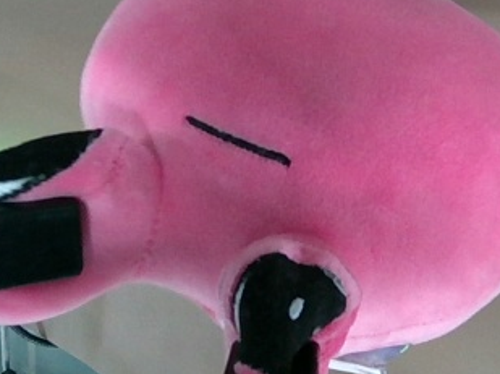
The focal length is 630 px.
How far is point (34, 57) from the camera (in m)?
0.720
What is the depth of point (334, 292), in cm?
16.4
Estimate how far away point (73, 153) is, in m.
0.181
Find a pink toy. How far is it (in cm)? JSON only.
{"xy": [321, 159], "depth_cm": 19.2}
